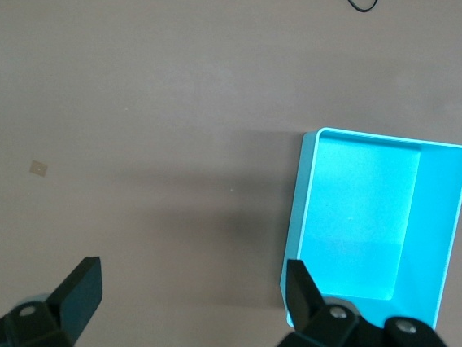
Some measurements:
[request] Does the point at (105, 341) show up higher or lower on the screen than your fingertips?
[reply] The point at (105, 341) is lower in the image.
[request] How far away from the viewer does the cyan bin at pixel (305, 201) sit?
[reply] Its depth is about 483 millimetres.
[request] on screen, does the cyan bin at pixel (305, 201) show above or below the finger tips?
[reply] In the image, the cyan bin at pixel (305, 201) is above the finger tips.
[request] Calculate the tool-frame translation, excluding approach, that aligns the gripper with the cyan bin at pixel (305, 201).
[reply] The gripper should go 149 millimetres right and 52 millimetres down.
